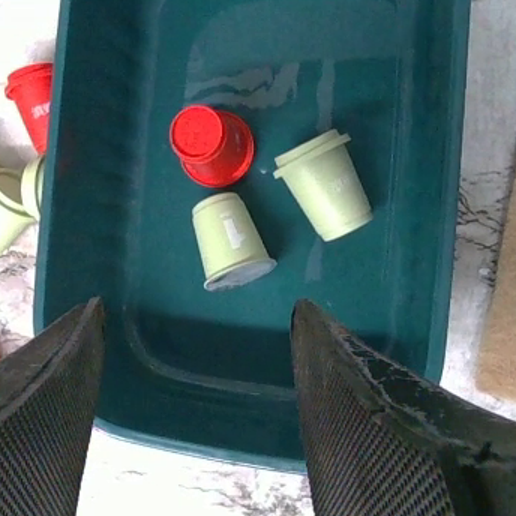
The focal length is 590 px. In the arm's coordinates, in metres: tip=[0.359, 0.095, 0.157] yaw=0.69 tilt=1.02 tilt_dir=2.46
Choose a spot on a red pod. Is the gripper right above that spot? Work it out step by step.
Red pod: pixel (210, 140)
Going straight down, the gripper lands at: (287, 316)
Error right in the image: about -0.023 m
Error up in the image: about 0.075 m
Image right, in the arm's axes = (cos(yaw), sin(yaw)) = (cos(0.69), sin(0.69)) = (0.771, 0.637)
Image up, in the arm's axes = (-sin(yaw), cos(yaw)) = (-0.637, 0.771)
Move = error right * image right + error up * image up = -0.023 * (0.771, 0.637) + 0.075 * (-0.637, 0.771) = (-0.066, 0.043) m
Target = tip + move = (0.359, 0.095) + (-0.066, 0.043) = (0.293, 0.138) m
Distance to move = sqrt((-0.066)^2 + 0.043^2) = 0.079 m
Lined up (within 0.02 m)? 0.079 >= 0.02, so no
